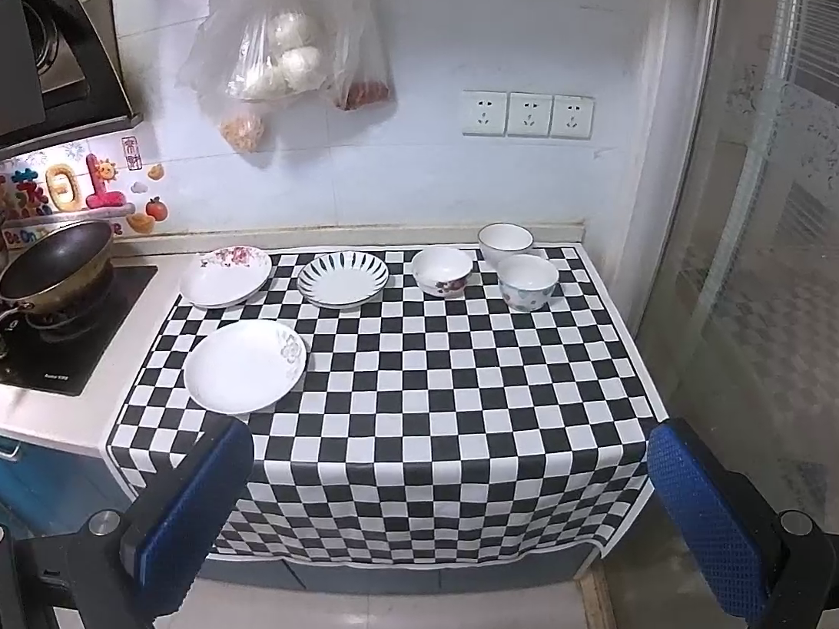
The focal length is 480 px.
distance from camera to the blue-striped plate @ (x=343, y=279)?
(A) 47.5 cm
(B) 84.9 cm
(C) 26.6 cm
B
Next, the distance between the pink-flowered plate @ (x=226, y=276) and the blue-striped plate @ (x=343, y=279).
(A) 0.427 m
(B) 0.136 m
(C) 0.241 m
C
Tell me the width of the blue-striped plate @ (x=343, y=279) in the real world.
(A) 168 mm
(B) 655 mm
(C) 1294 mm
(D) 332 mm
A
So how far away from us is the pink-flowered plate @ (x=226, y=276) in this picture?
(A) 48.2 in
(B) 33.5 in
B
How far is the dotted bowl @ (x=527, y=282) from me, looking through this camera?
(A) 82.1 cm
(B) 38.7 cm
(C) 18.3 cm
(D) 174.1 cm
A
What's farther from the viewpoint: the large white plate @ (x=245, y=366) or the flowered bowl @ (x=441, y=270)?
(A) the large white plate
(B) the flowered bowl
B
